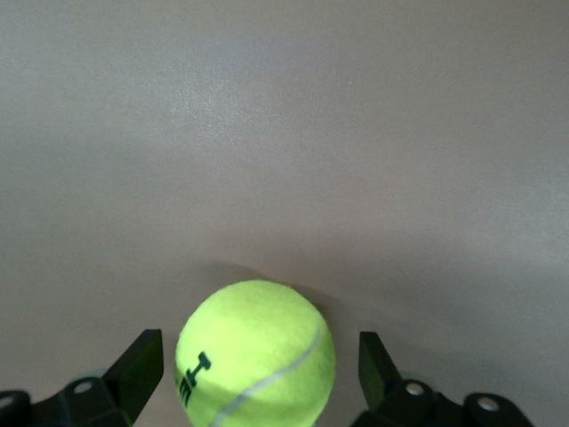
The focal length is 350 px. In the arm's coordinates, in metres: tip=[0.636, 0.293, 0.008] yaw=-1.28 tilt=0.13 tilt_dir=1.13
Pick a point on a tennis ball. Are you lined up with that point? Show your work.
Tennis ball: at (255, 359)
Spot straight below the gripper: (264, 340)
Gap right in the image ~ 0.004 m
Gap up in the image ~ 0.010 m (measured parallel to the ground, though from here the point appears below the landing spot)
Image right, in the arm's axes = (cos(yaw), sin(yaw)) = (cos(-1.28), sin(-1.28)) = (0.287, -0.958)
Image up, in the arm's axes = (-sin(yaw), cos(yaw)) = (0.958, 0.287)
Move = gap right * image right + gap up * image up = 0.004 * (0.287, -0.958) + 0.010 * (0.958, 0.287) = (0.011, -0.001) m
Goal = tip + move = (0.636, 0.293) + (0.011, -0.001) = (0.647, 0.292) m
Length of the move = sqrt(0.011**2 + (-0.001)**2) = 0.011 m
Lined up (within 0.02 m)? 0.011 < 0.02, so yes
